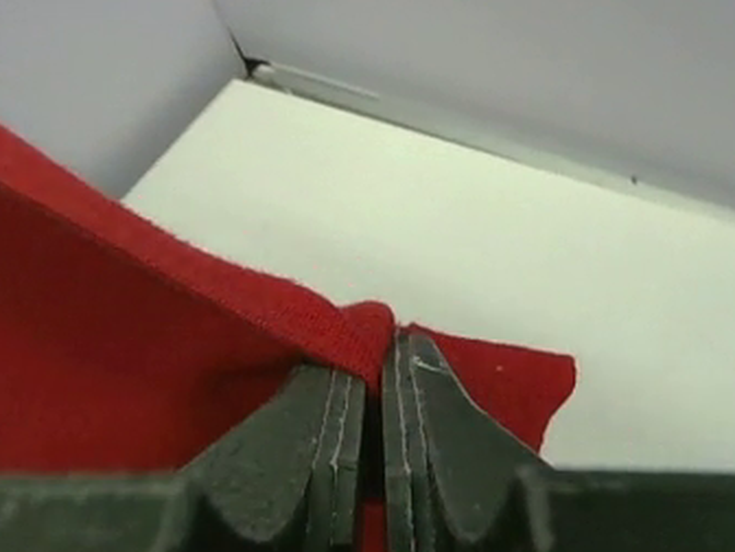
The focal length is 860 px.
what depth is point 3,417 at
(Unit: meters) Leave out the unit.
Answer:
0.174
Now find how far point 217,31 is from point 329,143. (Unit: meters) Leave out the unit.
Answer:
0.256
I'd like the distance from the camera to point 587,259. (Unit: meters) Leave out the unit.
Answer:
0.754
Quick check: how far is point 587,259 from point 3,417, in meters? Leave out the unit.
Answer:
0.639
